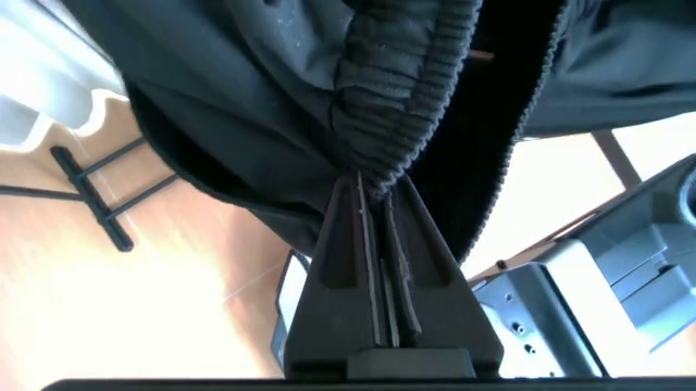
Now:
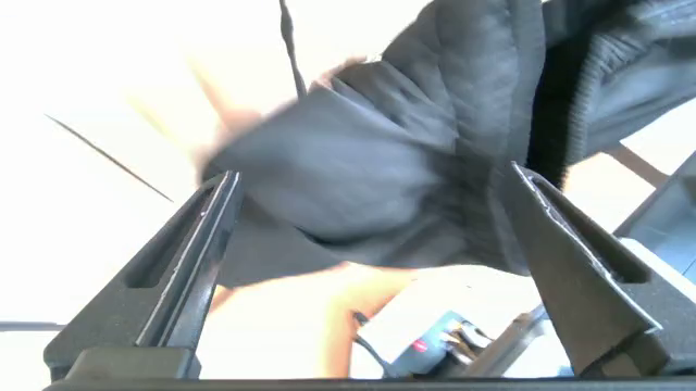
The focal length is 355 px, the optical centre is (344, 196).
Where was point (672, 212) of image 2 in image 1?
[630, 223]
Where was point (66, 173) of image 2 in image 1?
out of view
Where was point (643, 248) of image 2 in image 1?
[586, 253]
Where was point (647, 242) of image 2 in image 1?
[593, 248]
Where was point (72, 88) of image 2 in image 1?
out of view
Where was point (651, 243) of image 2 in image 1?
[597, 250]
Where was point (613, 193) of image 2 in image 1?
[574, 161]
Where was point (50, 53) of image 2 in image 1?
out of view
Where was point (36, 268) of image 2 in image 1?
out of view
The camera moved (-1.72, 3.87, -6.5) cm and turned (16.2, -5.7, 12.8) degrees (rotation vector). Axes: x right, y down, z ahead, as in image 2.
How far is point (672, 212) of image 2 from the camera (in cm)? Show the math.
In image 1: (630, 223)
Lens distortion: small
Corrected for the turn = (630, 223) rotated by (-16.2, 5.7, -12.8) degrees = (717, 256)
Disparity in x = 717 - 672 = 45 px
Pixels from centre = 717 - 344 = 373 px
Depth = (focal length × move right - pixels from centre × move ahead) / disparity = (355 × (-1.72) - 373 × (-6.5)) / 45 = (-610.6 - (-2424.5)) / 45 = 1813.9 / 45 = 40.3 cm
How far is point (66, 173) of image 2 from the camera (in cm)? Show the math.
In image 1: out of view, so can't triangulate
Depth by eye ≈ 84.9 cm
